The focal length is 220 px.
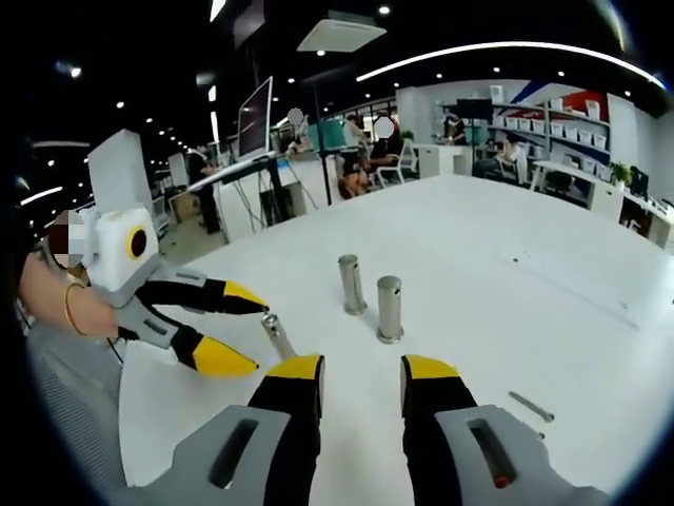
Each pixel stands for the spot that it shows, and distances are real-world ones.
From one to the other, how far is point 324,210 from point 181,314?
42.9cm

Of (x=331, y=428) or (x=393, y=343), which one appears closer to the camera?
(x=331, y=428)

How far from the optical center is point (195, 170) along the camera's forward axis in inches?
97.30

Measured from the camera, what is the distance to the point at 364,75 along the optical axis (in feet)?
12.80

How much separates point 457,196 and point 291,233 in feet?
1.53

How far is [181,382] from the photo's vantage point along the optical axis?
16.0cm

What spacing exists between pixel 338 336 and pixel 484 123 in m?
5.93

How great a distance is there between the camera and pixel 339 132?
1.60 meters

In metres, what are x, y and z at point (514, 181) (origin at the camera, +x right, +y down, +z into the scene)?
(2.978, -1.383, 3.110)

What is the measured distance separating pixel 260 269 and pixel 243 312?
0.17 metres

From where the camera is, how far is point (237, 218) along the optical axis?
1.81 m

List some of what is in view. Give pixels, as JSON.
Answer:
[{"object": "loose cotter pin", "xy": [529, 405]}]

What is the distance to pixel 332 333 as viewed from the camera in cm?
21.8

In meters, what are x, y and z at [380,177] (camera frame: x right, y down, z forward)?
(0.311, -0.843, 2.243)

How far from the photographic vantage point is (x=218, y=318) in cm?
25.2

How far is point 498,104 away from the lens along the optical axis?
134.68 inches

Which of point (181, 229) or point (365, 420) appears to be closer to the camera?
point (365, 420)

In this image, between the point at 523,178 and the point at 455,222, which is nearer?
the point at 455,222
